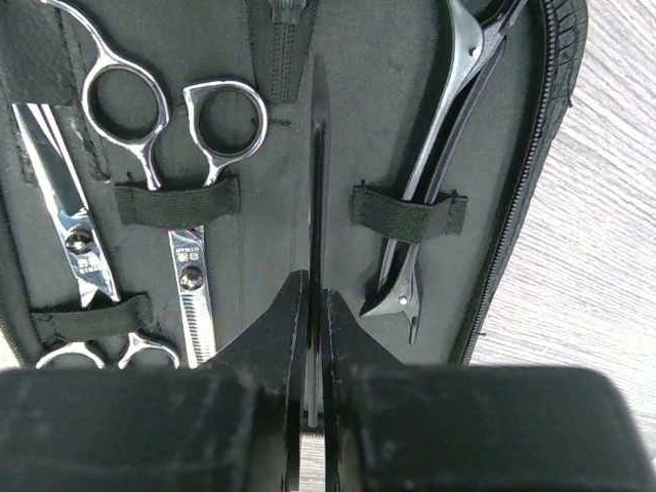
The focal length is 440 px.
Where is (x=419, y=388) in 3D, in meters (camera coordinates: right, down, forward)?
(0.007, 0.011, 0.033)

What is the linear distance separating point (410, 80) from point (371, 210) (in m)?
0.047

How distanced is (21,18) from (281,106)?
75mm

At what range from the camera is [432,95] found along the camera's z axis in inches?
5.64

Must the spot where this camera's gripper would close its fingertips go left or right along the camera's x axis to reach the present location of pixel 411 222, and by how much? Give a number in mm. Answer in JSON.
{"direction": "right", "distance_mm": 34}

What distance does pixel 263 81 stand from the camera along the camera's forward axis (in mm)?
144

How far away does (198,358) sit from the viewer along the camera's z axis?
19.5 centimetres

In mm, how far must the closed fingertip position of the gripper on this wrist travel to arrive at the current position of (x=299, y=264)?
38

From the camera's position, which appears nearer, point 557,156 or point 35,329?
point 35,329

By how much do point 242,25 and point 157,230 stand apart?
7.7 centimetres

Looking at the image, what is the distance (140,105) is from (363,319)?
12.1 centimetres

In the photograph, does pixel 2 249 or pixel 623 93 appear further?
pixel 623 93

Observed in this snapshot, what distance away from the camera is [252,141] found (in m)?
0.150

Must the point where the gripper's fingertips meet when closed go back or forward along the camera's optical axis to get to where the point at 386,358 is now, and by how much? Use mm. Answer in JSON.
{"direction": "back", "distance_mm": 64}

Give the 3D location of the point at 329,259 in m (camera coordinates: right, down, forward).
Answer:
(0.001, 0.006, 0.184)

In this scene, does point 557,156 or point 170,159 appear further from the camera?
point 557,156

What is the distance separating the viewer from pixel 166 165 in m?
0.150

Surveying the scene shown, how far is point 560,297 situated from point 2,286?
268mm

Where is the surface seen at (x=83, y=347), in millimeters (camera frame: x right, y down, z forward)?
(-97, 40, 174)

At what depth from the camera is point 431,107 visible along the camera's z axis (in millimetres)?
143

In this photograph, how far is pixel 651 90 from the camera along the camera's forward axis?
195 millimetres

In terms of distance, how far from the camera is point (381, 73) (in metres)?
0.145

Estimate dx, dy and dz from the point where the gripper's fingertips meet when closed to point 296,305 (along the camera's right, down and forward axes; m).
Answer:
(-0.005, -0.001, -0.029)

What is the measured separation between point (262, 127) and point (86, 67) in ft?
0.179

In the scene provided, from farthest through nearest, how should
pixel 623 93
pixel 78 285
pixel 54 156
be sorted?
pixel 623 93 > pixel 78 285 > pixel 54 156

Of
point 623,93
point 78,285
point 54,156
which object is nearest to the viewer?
point 54,156

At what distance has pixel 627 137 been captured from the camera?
0.673 ft
